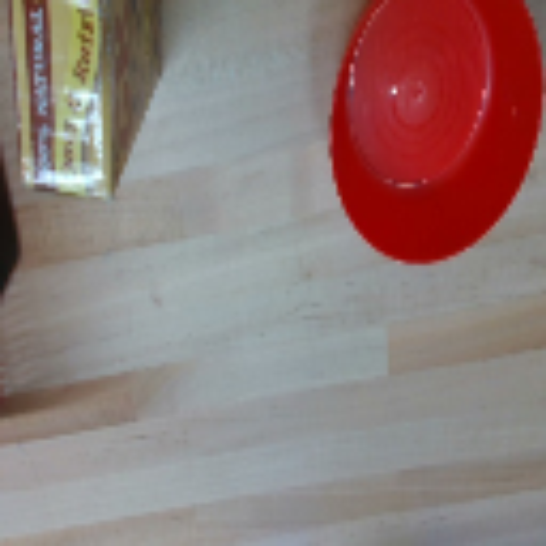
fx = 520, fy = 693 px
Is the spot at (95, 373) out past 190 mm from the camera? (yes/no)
yes

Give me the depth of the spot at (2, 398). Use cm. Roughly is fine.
The range from the camera to the spot at (2, 398) is 38 cm.

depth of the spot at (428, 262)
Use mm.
The spot at (428, 262) sits 312 mm from the camera.

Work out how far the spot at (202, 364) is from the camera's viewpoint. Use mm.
In camera coordinates, the spot at (202, 364) has a depth of 379 mm.

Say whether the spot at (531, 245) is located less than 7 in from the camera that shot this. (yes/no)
no

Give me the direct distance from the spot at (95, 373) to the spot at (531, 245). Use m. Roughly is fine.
The spot at (95, 373) and the spot at (531, 245) sit about 0.31 m from each other.

